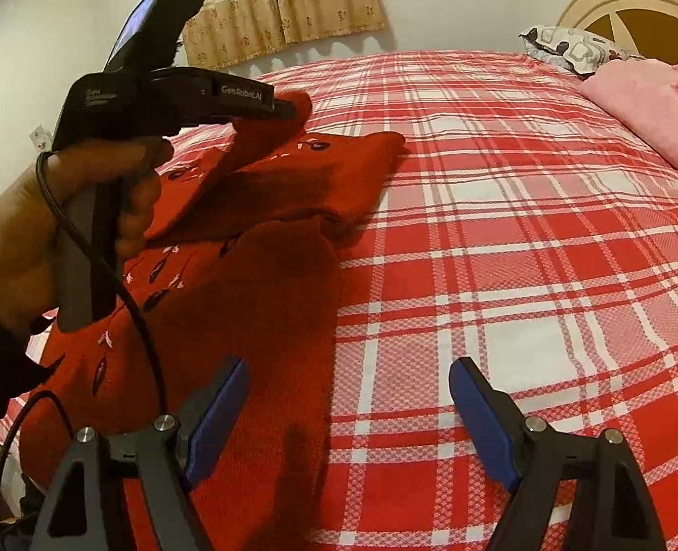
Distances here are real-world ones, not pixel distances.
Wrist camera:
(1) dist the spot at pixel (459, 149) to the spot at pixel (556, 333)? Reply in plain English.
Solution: Just about 22.9 cm.
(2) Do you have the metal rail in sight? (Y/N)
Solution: N
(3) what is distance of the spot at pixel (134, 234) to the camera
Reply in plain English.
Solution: It's roughly 13.5 cm from the lens.
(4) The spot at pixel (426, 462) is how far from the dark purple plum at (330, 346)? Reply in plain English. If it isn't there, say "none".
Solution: none
